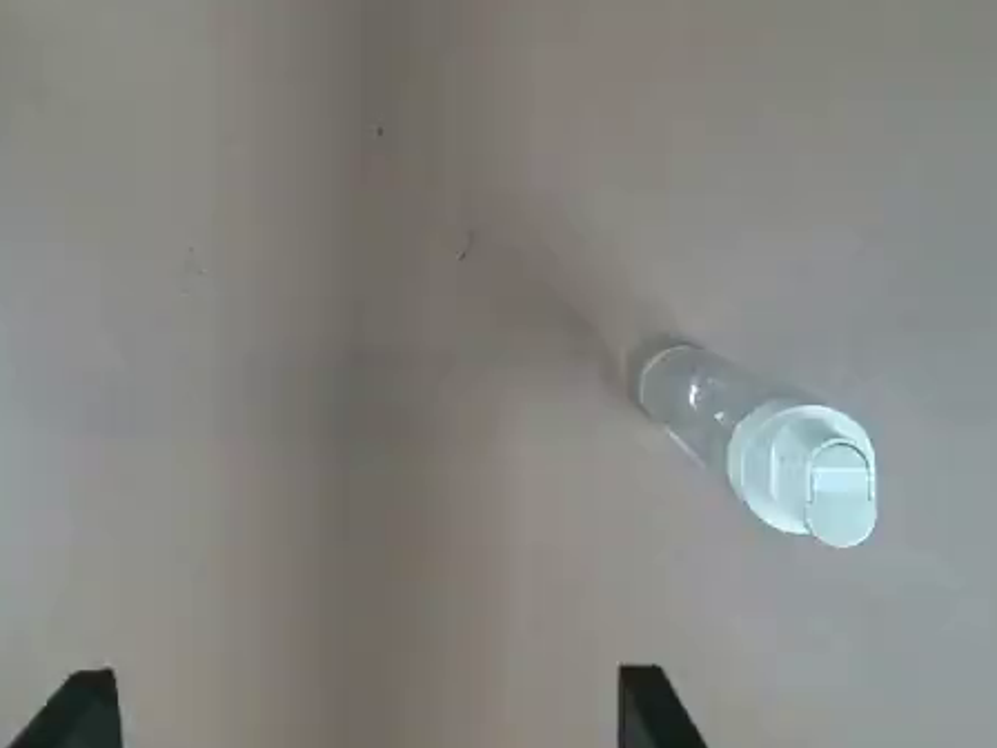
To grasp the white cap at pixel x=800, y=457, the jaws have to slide right.
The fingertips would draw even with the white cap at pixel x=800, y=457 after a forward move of 212 mm.
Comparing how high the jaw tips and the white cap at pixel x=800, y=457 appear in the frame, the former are lower.
